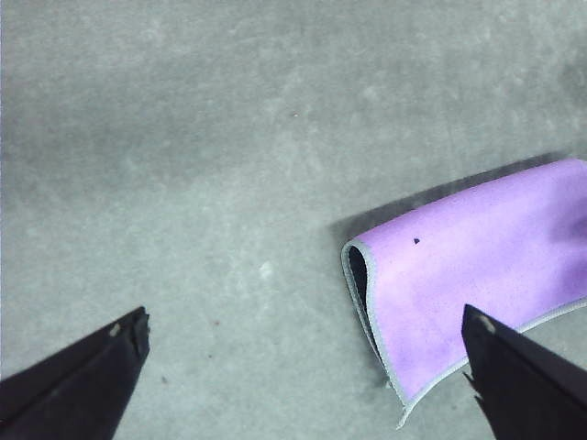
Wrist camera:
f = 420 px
**Question:** Which object has the greater depth, the spot at (x=554, y=29) or the spot at (x=104, y=268)?
**Answer:** the spot at (x=554, y=29)

**Question:** Which object has the greater depth, the spot at (x=26, y=92) or the spot at (x=307, y=374)?
**Answer:** the spot at (x=307, y=374)

**Question:** Which object has the greater depth, the spot at (x=282, y=277) or the spot at (x=456, y=47)?
**Answer:** the spot at (x=456, y=47)

